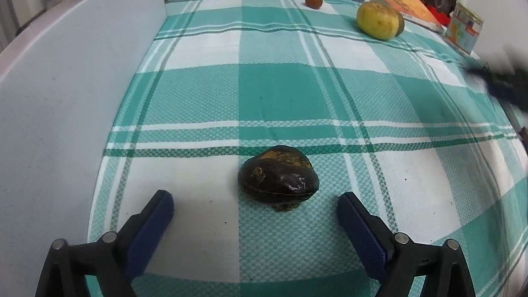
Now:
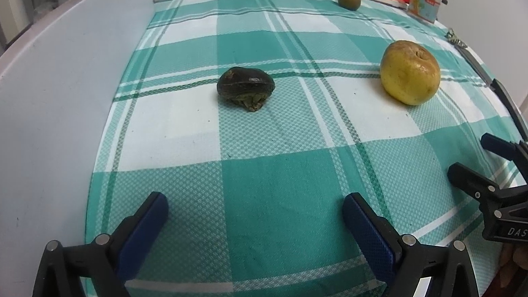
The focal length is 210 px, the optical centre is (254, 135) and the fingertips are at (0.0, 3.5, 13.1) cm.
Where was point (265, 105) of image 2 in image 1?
[300, 205]
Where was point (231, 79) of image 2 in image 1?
[261, 183]
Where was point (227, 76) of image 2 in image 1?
[255, 176]
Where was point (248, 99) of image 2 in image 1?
[281, 205]
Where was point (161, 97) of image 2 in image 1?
[162, 164]
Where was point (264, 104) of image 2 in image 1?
[298, 202]
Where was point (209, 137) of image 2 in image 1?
[225, 249]
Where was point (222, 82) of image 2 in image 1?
[248, 181]
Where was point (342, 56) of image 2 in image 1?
[392, 113]
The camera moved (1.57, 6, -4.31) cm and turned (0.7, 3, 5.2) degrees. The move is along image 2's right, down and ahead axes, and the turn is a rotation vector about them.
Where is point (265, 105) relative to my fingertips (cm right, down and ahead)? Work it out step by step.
In image 1: (300, 205)
Lens distortion: small
With the camera's turn undone = (300, 205) rotated by (-0.7, -3, -5.2) degrees = (295, 203)
Disparity in y = 203 - 105 = 98 px
Pixels from centre = 203 - 135 = 68 px
Depth = (focal length · move down - pixels from centre · move ahead) / disparity = (210 · 6 - 68 · (-4.31)) / 98 = (1260 - (-293.08)) / 98 = 1553.08 / 98 = 15.8 cm
Right of the camera = (x - centre x) · depth / focal length = (265 - 254) · 15.8 / 210 = 0.8 cm
Down from the camera = (y - centre y) · depth / focal length = (105 - 135) · 15.8 / 210 = -2.3 cm
Offset = (right, down, depth) - fingertips = (0.8, -2.3, 15.8) - (0.0, 3.5, 13.1) = (0.8, -5.8, 2.7) cm
Between the fingers? no
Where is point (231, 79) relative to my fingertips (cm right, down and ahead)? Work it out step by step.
In image 1: (261, 183)
Lens distortion: small
With the camera's turn undone = (261, 183) rotated by (-0.7, -3, -5.2) degrees = (254, 185)
Disparity in y = 185 - 79 = 106 px
Pixels from centre = 185 - 135 = 50 px
Depth = (focal length · move down - pixels from centre · move ahead) / disparity = (210 · 6 - 50 · (-4.31)) / 106 = (1260 - (-215.5)) / 106 = 1475.5 / 106 = 13.9 cm
Right of the camera = (x - centre x) · depth / focal length = (231 - 254) · 13.9 / 210 = -1.5 cm
Down from the camera = (y - centre y) · depth / focal length = (79 - 135) · 13.9 / 210 = -3.7 cm
Offset = (right, down, depth) - fingertips = (-1.5, -3.7, 13.9) - (0.0, 3.5, 13.1) = (-1.5, -7.2, 0.8) cm
Between the fingers? no
